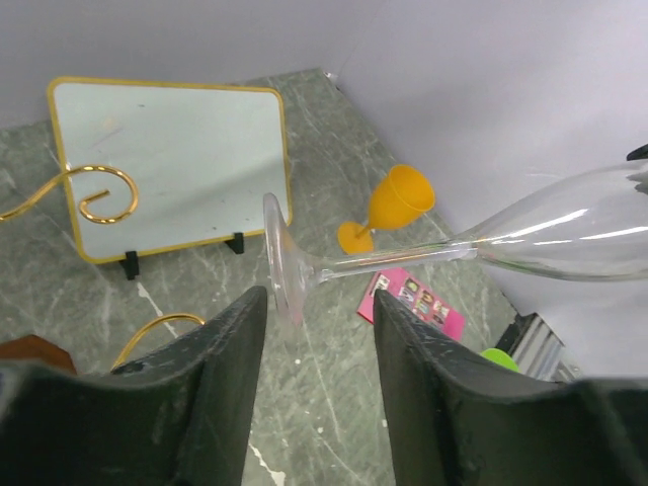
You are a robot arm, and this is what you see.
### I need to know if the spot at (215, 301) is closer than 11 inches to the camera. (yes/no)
no

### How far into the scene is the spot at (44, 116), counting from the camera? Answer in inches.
21

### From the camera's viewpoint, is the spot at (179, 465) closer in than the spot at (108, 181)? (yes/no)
yes

